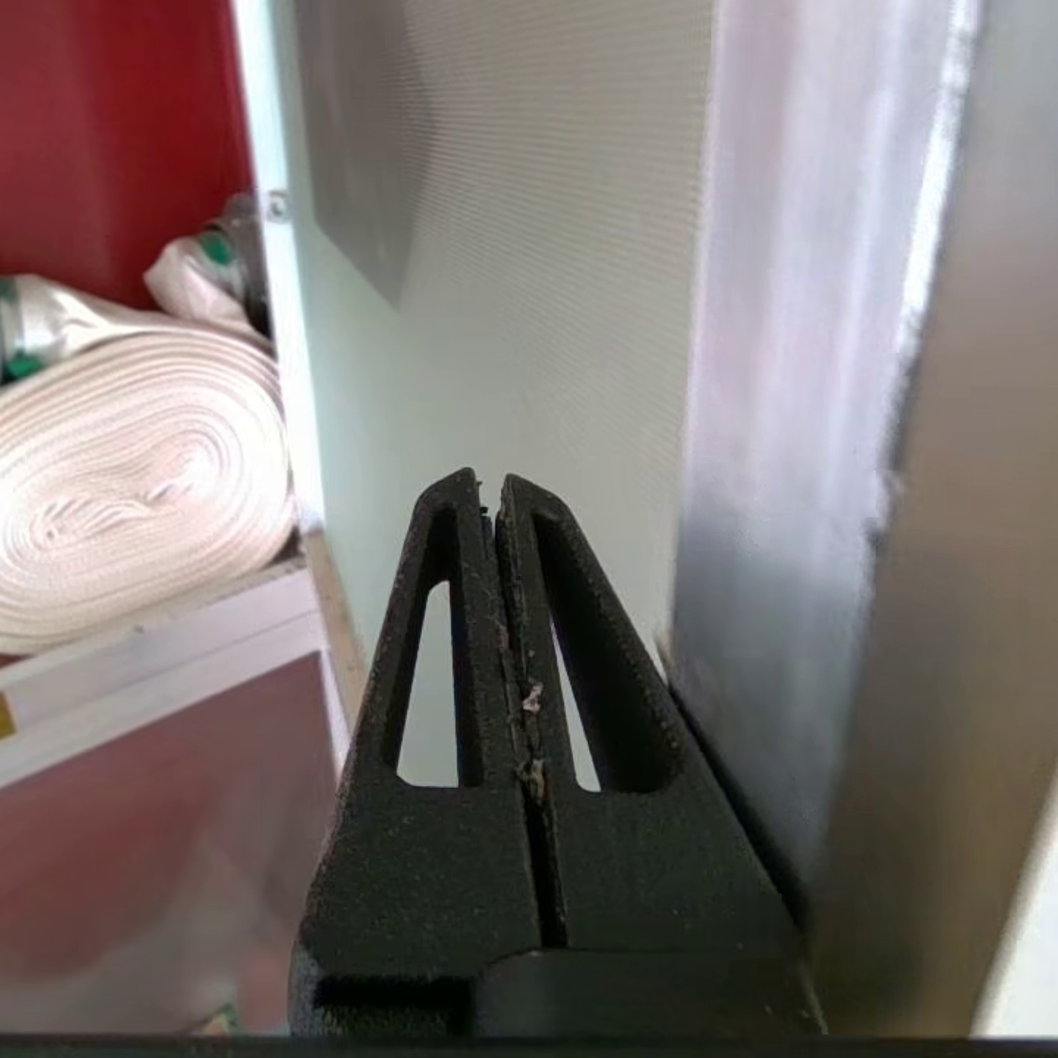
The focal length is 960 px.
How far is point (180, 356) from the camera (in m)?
0.649
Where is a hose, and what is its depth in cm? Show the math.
Position in the image: (88, 497)
Opposite edges: (48, 368), (139, 607)
Apparent span = sqrt((139 - 48)^2 + (607 - 368)^2) = 256 px
Actual span: about 17.7 cm
Depth = focal length * actual span / apparent span = 960 * 17.7 / 256 = 66.4 cm
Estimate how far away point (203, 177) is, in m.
0.733
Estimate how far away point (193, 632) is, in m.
0.685
